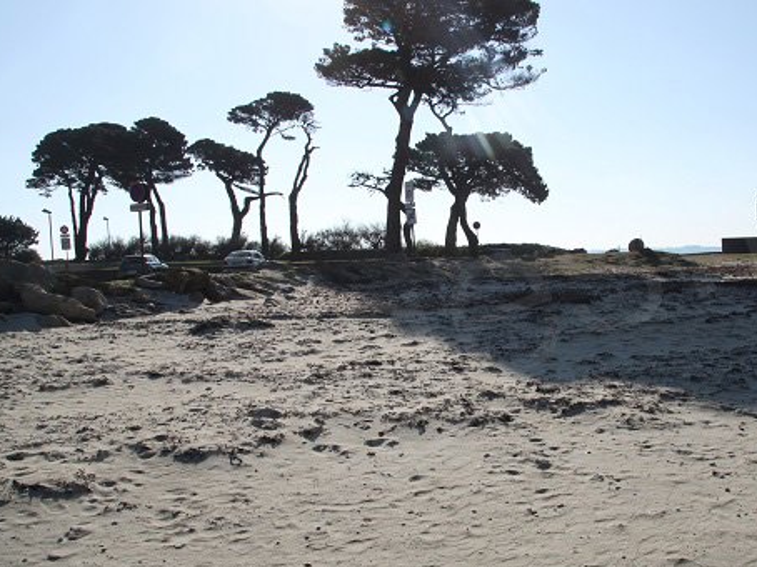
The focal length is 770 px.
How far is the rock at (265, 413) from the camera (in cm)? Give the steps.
Opposite edges: (247, 413), (283, 415)
Actual size: about 32.0 cm
Size in pixels = sqrt((283 - 247)^2 + (415 - 413)^2) = 36 px
Distance from the camera = focal length * actual size / size in pixels = 770 * 32.0 / 36 = 684.4 cm
